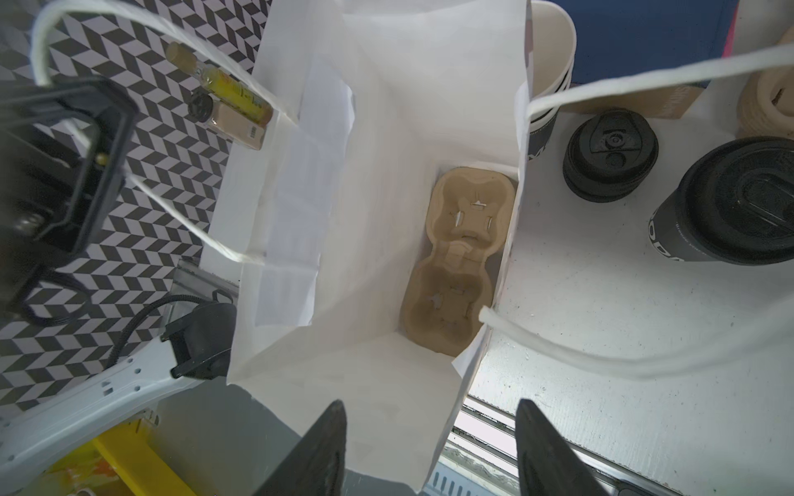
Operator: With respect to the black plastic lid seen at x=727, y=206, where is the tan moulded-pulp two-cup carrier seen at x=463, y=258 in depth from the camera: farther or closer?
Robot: farther
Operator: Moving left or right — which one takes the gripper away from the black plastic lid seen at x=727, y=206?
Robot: left
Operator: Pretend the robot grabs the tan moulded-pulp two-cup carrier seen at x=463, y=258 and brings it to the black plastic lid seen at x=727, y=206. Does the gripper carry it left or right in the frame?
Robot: right
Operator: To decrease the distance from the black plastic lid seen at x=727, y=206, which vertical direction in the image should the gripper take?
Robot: up
